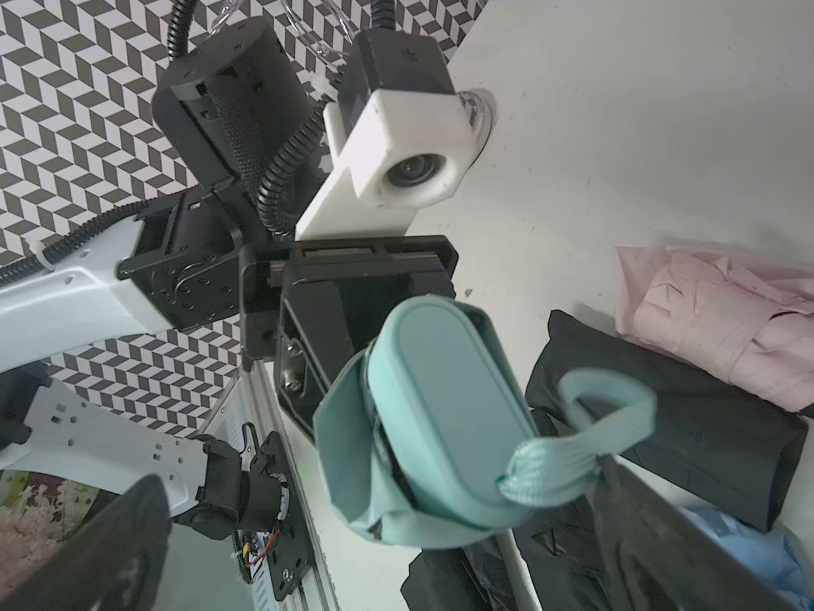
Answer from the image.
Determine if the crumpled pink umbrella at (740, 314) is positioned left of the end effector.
no
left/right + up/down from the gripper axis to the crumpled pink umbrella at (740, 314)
0.244 m to the right; 0.065 m down
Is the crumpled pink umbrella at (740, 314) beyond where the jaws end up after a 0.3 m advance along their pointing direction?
no
